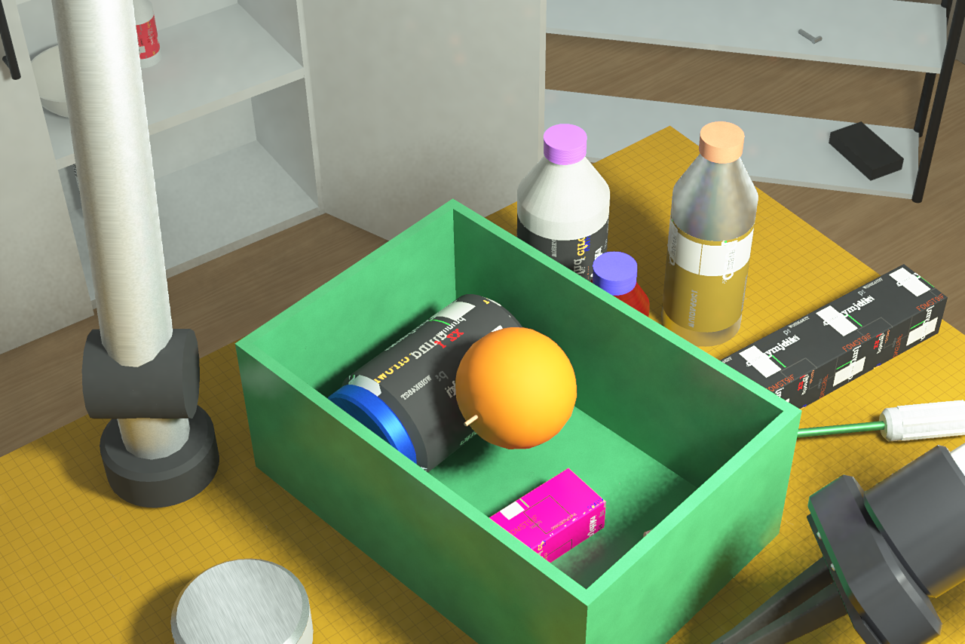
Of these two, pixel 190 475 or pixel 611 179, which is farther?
pixel 611 179

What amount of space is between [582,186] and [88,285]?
51.56 inches

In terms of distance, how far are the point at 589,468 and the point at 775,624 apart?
0.256 meters

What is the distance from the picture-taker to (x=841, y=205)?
2392mm

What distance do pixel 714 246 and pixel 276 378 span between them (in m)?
0.326

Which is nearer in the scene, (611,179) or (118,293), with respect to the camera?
(118,293)

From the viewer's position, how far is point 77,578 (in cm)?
103.7

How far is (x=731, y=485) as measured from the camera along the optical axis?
94.6 cm

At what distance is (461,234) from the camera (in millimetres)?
1127

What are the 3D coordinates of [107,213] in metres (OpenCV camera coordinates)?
(-0.226, -0.066, 0.959)

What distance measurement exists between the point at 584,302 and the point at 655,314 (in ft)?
0.528

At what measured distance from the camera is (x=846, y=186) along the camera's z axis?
2409mm

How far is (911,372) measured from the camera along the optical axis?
1163mm

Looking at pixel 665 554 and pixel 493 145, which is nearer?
pixel 665 554

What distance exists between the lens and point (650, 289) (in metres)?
1.230

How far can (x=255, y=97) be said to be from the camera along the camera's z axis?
2425mm

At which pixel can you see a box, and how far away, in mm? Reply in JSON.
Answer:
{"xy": [843, 338], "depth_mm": 1135}

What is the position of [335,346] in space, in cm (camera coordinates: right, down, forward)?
(-10.1, 1.7, 109.3)
